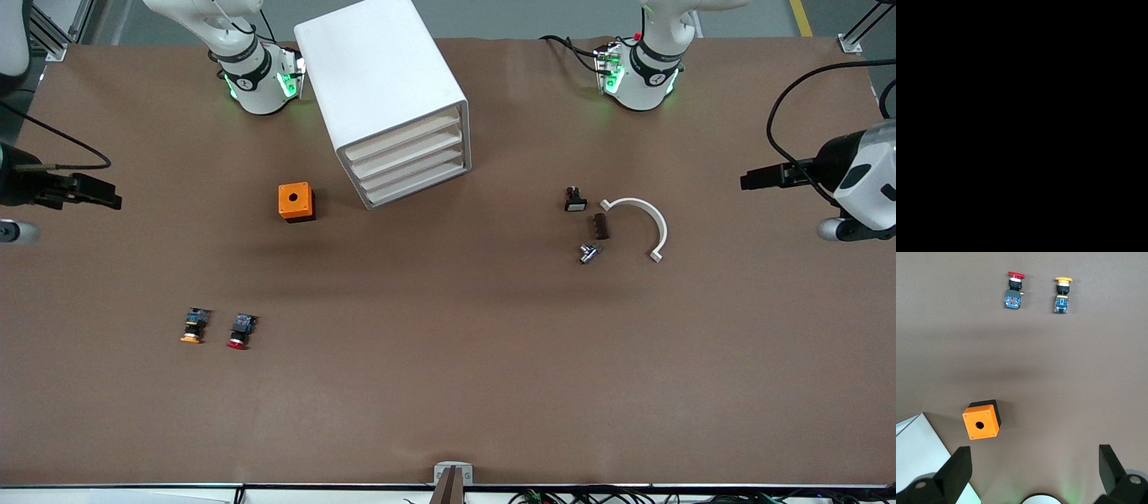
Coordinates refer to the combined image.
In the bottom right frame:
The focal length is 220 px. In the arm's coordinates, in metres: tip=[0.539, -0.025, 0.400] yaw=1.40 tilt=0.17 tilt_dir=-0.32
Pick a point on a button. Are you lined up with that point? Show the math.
Button: pixel (1014, 289)
Spot straight below the gripper: (1047, 348)
Gap right in the picture ~ -0.073 m
Gap up in the picture ~ 0.140 m
Picture right, in the arm's axes = (cos(yaw), sin(yaw)) = (cos(1.40), sin(1.40)) = (0.170, 0.985)
Picture up, in the arm's axes = (-sin(yaw), cos(yaw)) = (-0.985, 0.170)
Move = gap right * picture right + gap up * picture up = -0.073 * (0.170, 0.985) + 0.140 * (-0.985, 0.170) = (-0.150, -0.048) m
Target = tip + move = (0.539, -0.025) + (-0.150, -0.048) = (0.389, -0.073) m
Distance to move = sqrt((-0.150)**2 + (-0.048)**2) = 0.157 m
Lined up (within 0.02 m)? 0.157 >= 0.02, so no
